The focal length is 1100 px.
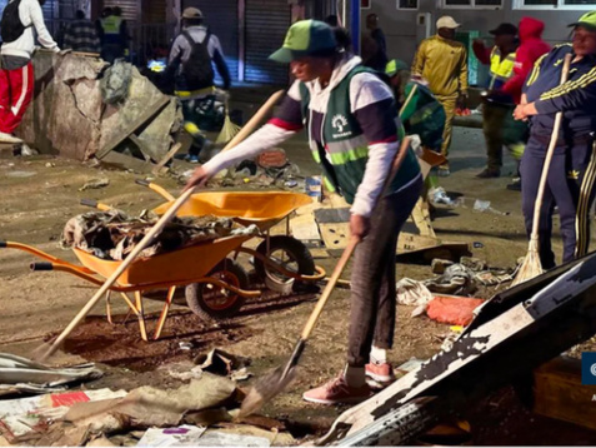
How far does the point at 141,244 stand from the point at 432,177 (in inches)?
203

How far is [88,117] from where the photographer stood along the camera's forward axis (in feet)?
41.3

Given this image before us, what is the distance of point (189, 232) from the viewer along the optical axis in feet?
21.1

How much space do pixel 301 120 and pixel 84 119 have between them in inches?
296

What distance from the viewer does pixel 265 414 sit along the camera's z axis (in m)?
5.38

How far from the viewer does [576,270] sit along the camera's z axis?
4846 millimetres

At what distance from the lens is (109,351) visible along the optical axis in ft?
21.0

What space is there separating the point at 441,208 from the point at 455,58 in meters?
2.53

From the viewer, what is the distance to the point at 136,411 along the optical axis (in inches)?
201

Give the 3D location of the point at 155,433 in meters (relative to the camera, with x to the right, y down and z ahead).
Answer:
(-0.63, 0.93, 4.90)

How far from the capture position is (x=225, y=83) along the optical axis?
1306cm

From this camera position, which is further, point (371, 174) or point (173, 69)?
point (173, 69)

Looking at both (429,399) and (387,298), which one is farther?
(387,298)

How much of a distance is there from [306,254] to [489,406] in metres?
2.56

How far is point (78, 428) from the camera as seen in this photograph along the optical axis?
16.2 feet

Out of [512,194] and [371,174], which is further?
[512,194]

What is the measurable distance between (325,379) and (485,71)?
13023mm

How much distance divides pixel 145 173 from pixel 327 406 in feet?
22.6

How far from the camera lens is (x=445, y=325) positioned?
6.80m

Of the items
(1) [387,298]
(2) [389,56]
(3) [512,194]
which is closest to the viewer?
(1) [387,298]

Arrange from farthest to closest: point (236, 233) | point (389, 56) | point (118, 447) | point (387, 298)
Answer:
point (389, 56), point (236, 233), point (387, 298), point (118, 447)

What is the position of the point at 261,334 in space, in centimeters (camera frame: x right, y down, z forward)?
(-22, 67, 667)

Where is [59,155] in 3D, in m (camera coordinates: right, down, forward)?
(-2.82, -0.81, 13.07)
